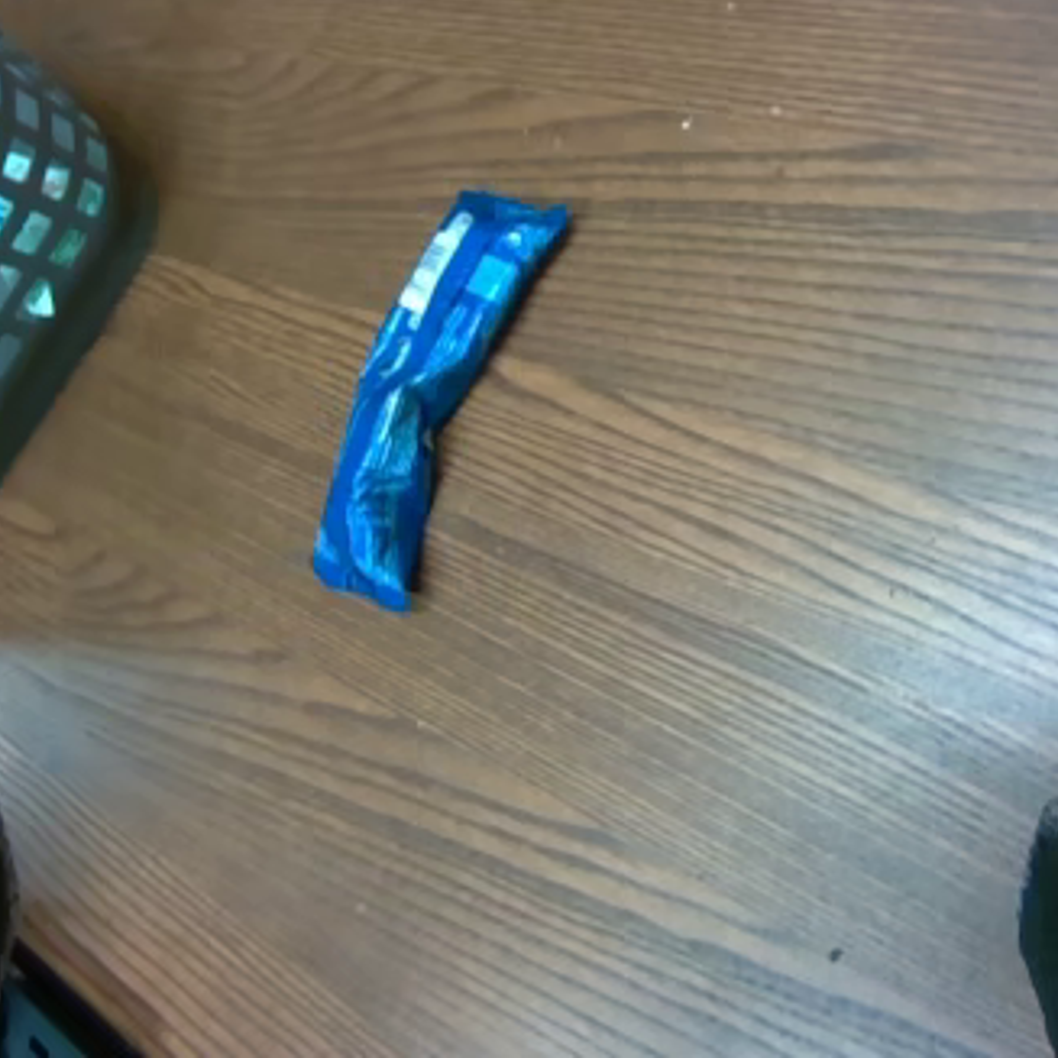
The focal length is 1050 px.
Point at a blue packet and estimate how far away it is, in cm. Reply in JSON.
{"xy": [496, 237], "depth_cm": 44.6}
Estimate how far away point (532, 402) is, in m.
0.454
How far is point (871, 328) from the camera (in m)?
0.387
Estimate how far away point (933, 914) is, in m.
0.344
